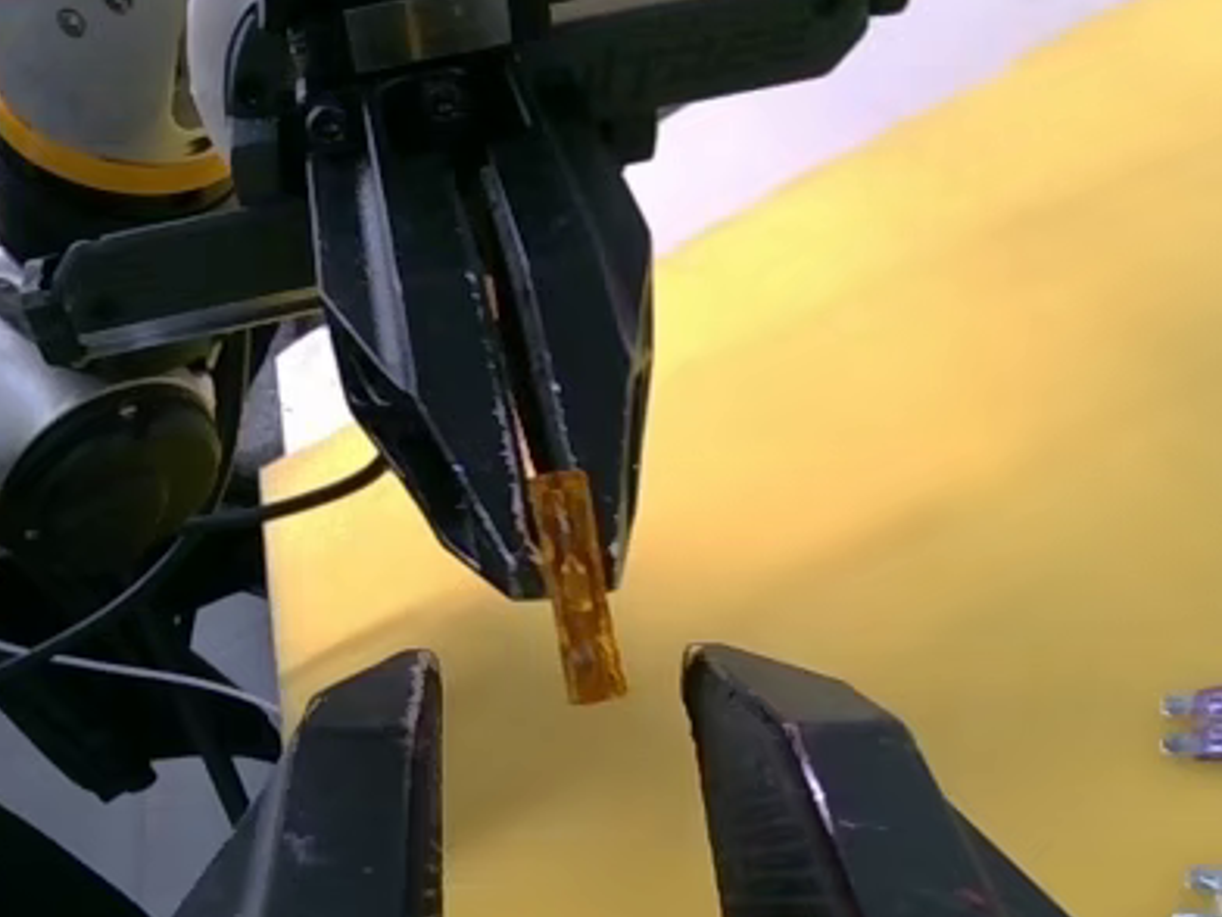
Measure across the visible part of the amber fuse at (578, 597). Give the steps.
True span ≈ 2.0 cm
Opposite edges: (554, 471), (598, 701)
Span in the image = √((598 - 554)² + (701 - 471)²) = 234 px
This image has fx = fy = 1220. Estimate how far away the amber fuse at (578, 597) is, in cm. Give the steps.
Distance from the camera = focal length × true span / span in the image = 1220 × 2.0 / 234 = 10.4 cm
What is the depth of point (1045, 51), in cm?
45.8
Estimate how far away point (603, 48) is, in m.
0.147
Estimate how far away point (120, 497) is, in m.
0.318
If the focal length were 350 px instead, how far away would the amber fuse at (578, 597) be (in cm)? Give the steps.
Distance from the camera = focal length × true span / span in the image = 350 × 2.0 / 234 = 3.0 cm
